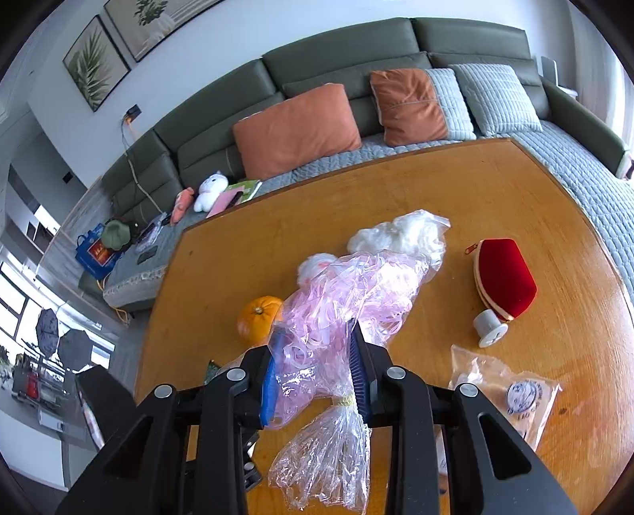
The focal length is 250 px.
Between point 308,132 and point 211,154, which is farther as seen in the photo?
point 211,154

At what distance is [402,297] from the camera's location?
0.13 metres

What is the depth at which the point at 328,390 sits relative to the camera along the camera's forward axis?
10.7 cm

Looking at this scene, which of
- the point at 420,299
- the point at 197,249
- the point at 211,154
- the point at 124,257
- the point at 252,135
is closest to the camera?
the point at 420,299

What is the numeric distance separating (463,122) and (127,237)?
2.03 metres

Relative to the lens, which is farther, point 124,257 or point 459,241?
point 124,257

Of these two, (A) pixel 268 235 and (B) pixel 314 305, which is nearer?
(B) pixel 314 305

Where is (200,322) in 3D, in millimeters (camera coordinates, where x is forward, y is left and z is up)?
(326, 174, -96)

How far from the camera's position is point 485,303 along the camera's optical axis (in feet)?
0.64

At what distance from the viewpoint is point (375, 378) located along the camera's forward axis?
73 mm

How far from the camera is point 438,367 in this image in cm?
18.9

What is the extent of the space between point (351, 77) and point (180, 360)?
120.1cm

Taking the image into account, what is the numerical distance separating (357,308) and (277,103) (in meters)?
1.23

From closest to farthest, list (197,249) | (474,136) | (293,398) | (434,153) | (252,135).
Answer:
(293,398), (434,153), (197,249), (474,136), (252,135)

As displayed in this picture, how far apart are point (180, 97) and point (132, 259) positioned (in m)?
1.03

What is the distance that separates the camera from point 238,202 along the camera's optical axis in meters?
1.00

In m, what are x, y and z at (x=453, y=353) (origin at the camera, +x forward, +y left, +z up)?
(0.190, -0.128, -0.088)

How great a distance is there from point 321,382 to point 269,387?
42mm

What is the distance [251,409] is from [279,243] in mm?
313

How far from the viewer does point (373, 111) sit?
3.046 feet

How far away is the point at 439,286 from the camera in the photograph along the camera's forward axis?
23.7 centimetres

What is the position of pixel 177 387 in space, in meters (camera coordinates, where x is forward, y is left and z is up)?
(0.269, 0.198, -0.181)

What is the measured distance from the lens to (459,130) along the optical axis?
0.77 metres
